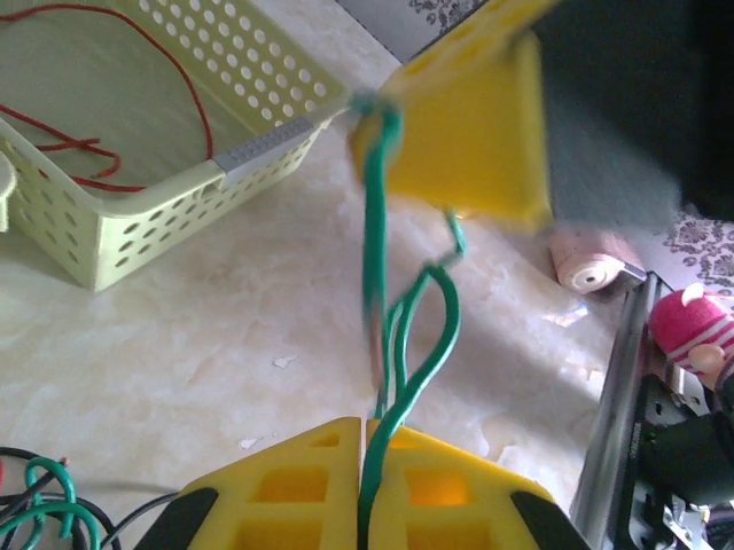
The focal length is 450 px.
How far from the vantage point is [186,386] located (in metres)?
0.237

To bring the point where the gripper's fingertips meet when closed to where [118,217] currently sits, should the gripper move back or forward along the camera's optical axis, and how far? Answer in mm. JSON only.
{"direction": "forward", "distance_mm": 84}

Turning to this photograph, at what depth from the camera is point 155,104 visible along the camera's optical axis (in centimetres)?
33.2

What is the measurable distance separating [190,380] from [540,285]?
355mm

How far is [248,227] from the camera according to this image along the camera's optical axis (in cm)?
31.6

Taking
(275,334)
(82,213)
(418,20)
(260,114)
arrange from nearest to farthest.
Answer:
(82,213), (275,334), (260,114), (418,20)

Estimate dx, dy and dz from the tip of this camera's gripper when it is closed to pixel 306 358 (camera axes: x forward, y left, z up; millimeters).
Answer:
(188, 34, -15)

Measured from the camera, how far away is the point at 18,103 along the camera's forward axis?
0.908 ft

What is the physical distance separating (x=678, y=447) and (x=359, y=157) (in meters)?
0.399

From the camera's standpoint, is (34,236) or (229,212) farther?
(229,212)

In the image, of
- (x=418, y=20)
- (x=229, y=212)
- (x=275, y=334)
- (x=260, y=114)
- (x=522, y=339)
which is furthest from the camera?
(x=418, y=20)

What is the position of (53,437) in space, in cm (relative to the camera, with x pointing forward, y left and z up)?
(19.7, 13.5, -7.0)

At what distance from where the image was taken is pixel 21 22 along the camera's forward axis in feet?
1.028

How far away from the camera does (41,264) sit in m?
0.235

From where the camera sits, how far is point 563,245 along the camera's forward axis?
477mm

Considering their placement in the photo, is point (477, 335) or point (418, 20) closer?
point (477, 335)

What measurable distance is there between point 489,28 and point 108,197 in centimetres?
25.4

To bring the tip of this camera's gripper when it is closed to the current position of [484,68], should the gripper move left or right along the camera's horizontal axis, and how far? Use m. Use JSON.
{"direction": "right", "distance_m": 0.021}

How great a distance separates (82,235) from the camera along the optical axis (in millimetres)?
201

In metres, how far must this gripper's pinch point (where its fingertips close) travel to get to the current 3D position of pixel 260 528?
0.037

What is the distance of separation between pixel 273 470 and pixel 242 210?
0.272m

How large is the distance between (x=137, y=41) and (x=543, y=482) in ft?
1.505

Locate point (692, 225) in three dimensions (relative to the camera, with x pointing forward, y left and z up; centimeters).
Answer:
(56.7, -42.3, 6.8)

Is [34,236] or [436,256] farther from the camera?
[436,256]

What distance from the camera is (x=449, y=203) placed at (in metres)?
0.092

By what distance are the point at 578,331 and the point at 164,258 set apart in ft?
1.261

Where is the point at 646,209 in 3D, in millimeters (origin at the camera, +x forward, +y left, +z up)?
(91, -58, 14)
